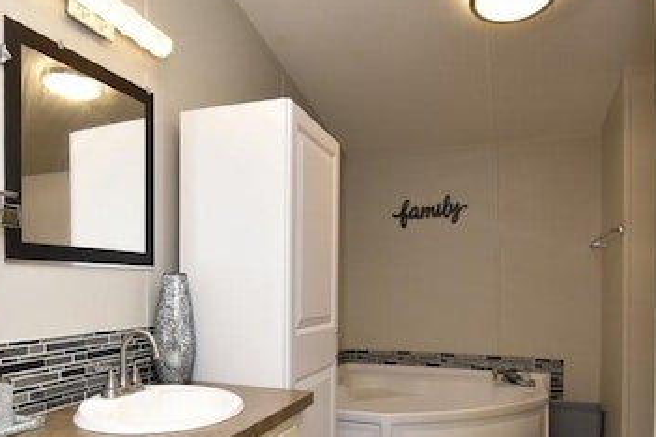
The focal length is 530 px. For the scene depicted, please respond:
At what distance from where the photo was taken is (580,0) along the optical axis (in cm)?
261

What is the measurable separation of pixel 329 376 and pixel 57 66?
1557 millimetres

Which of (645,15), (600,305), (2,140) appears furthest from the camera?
(600,305)

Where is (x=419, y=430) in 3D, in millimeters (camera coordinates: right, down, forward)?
(486, 1150, 2797)

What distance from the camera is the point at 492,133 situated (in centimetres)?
421

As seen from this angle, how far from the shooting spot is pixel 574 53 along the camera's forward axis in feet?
10.1

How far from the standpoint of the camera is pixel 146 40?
1810 mm

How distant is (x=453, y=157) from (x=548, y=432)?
7.08ft

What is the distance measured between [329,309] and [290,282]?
0.52 metres

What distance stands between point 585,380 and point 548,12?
2.64 m

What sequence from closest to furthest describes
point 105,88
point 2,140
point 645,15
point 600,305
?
point 2,140 < point 105,88 < point 645,15 < point 600,305

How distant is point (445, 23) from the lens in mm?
2764

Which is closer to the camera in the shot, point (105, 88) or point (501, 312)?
point (105, 88)

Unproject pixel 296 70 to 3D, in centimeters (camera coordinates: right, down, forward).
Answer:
(-21, -86, 329)

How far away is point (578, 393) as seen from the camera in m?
3.98

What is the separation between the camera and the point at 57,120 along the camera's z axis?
147 centimetres

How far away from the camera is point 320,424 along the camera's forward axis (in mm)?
2146

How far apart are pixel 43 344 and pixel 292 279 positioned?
2.74 feet

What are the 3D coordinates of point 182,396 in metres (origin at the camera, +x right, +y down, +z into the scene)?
(-0.45, 0.56, 1.55)

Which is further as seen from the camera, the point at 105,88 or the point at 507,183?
the point at 507,183

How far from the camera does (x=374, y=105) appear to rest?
3.75 metres

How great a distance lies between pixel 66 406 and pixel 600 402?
3.75 meters

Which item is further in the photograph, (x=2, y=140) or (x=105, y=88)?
(x=105, y=88)
